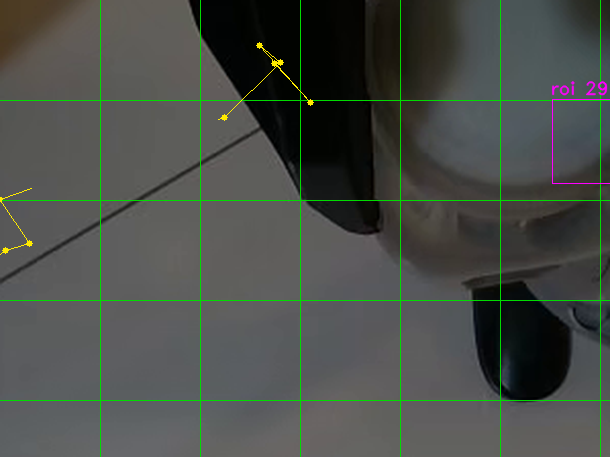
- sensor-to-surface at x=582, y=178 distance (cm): 9.9
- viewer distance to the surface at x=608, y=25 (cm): 9.4
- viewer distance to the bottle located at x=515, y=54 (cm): 9.6
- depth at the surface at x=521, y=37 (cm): 9.5
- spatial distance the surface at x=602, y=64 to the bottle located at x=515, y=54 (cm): 1.1
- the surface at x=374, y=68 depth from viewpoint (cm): 9.9
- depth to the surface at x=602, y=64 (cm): 9.5
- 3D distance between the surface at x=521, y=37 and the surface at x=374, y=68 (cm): 1.8
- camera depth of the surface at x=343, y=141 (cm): 8.7
